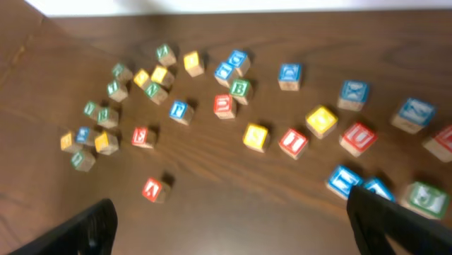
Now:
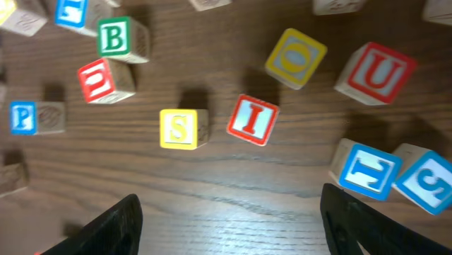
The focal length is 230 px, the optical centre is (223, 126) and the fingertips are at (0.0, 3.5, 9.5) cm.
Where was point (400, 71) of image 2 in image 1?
[369, 138]
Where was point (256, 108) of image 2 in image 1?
[296, 137]
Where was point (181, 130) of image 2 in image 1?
[256, 137]
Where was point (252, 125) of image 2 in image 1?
[292, 145]
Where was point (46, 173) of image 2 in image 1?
[168, 143]
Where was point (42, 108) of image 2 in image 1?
[188, 108]
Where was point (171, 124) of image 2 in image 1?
[252, 132]
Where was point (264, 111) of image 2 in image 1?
[299, 140]
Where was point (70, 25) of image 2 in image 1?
[220, 78]
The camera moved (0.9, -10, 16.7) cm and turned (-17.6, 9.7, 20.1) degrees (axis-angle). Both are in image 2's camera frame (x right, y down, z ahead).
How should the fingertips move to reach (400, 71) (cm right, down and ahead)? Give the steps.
Match in image 1: (369, 138)
Lens distortion: small
Corrected for the turn = (369, 138) rotated by (17.6, -9.7, -20.1) degrees = (310, 25)
Shift in x = 310 - 400 = -90 px
Pixels from centre = 310 - 223 = 87 px
Depth = (focal length * move right - pixels from centre * move ahead) / shift = (230 * 0.9 - 87 * 16.7) / (-90) = (207 - 1452.9) / (-90) = -1245.9 / (-90) = 13.8 cm
Right of the camera = (x - centre x) * depth / focal length = (400 - 223) * 13.8 / 230 = 10.6 cm
Down from the camera = (y - centre y) * depth / focal length = (71 - 126) * 13.8 / 230 = -3.3 cm
From the fingertips = (right, down, depth) - fingertips = (10.6, -3.3, 13.8) - (0.0, 3.5, 9.5) = (10.6, -6.8, 4.3) cm
Would the fingertips close on that exact spot? no
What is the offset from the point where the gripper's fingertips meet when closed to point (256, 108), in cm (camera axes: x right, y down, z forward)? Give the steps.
Match in image 1: (296, 137)
Lens distortion: small
Corrected for the turn = (296, 137) rotated by (17.6, -9.7, -20.1) degrees = (245, 48)
Shift in y = 48 - 108 = -60 px
Pixels from centre = 48 - 126 = -78 px
Depth = (focal length * move down - pixels from centre * move ahead) / shift = (230 * (-10) - (-78) * 16.7) / (-60) = (-2300 - (-1302.6)) / (-60) = -997.4 / (-60) = 16.6 cm
Right of the camera = (x - centre x) * depth / focal length = (256 - 223) * 16.6 / 230 = 2.4 cm
Down from the camera = (y - centre y) * depth / focal length = (108 - 126) * 16.6 / 230 = -1.3 cm
From the fingertips = (right, down, depth) - fingertips = (2.4, -1.3, 16.6) - (0.0, 3.5, 9.5) = (2.4, -4.8, 7.1) cm
Would the fingertips close on that exact spot? no
